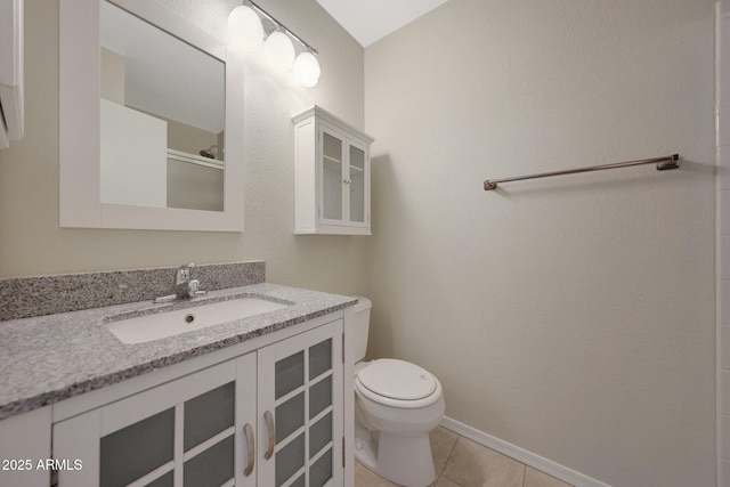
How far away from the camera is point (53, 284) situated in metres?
0.73

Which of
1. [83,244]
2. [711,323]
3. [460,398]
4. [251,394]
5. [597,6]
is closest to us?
[251,394]

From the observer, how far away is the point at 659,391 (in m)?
1.02

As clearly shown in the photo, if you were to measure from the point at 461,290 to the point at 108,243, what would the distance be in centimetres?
150

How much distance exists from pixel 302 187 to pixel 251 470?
3.58ft

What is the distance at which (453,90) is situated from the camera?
1.49 m

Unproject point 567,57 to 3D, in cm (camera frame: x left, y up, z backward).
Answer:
(-90, 83, -119)

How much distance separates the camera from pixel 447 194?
1521 millimetres

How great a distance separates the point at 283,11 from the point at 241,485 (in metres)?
1.88

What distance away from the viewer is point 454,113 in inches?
58.7

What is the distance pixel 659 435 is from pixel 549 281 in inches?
26.0

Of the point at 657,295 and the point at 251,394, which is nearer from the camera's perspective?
the point at 251,394

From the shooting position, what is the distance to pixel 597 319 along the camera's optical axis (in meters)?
1.14

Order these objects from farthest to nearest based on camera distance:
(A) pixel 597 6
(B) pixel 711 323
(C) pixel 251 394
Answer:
(A) pixel 597 6 → (B) pixel 711 323 → (C) pixel 251 394

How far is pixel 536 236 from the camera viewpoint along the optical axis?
1.26 m

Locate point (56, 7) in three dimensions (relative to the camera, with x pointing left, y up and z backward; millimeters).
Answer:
(869, 665, -753)

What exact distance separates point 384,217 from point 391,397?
3.45 ft

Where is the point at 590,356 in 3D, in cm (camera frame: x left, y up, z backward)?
(-97, -49, -115)

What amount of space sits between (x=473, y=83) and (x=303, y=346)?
59.9 inches

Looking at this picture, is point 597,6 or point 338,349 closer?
point 338,349

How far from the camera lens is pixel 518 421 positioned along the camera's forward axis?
1.32 m

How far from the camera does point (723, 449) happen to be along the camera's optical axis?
905mm

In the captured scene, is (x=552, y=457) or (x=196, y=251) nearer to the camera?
(x=196, y=251)
